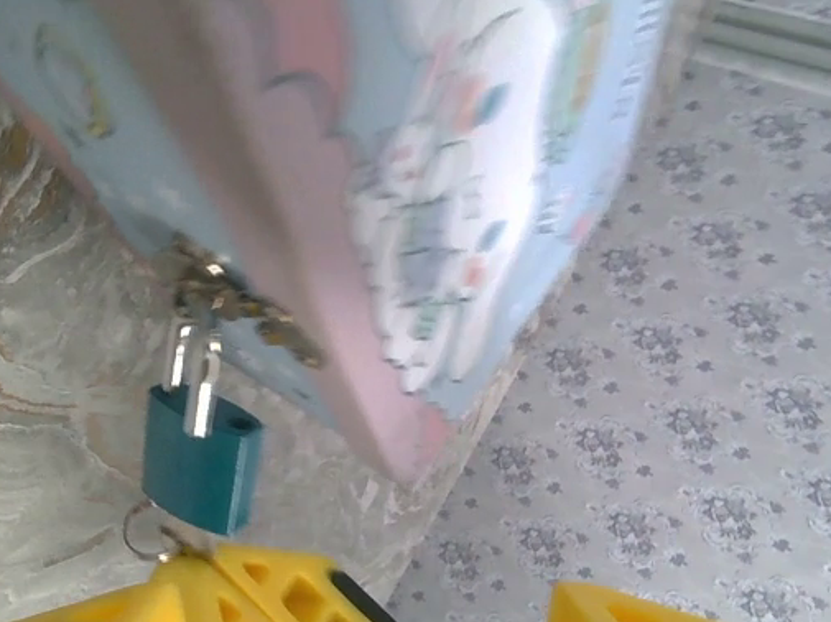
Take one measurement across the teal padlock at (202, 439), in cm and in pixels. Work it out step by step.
Actual size ~ 3.4 cm
Endpoints: (195, 526), (213, 331)
Apparent size = sqrt((213 - 195)**2 + (526 - 331)**2) = 196 px
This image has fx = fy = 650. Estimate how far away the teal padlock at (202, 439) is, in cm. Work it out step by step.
Depth = focal length * actual size / apparent size = 650 * 3.4 / 196 = 11.3 cm
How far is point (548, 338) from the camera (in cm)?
65.8
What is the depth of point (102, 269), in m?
0.15
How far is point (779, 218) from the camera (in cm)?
60.1
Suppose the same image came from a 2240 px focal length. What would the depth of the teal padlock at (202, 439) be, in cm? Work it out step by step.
Depth = focal length * actual size / apparent size = 2240 * 3.4 / 196 = 38.9 cm
